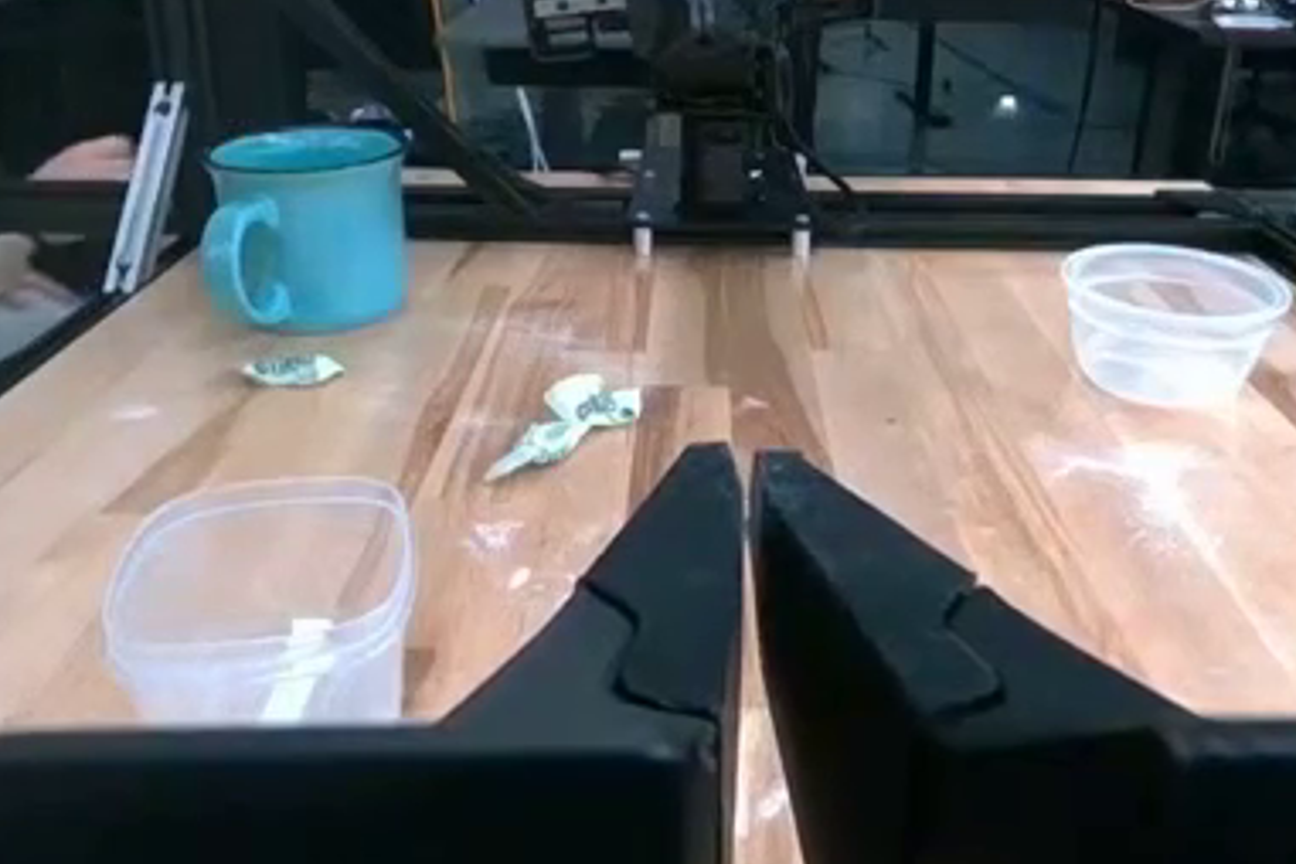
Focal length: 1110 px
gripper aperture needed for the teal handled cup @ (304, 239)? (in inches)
4.3 in.
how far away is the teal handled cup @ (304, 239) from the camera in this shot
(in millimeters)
592 mm.
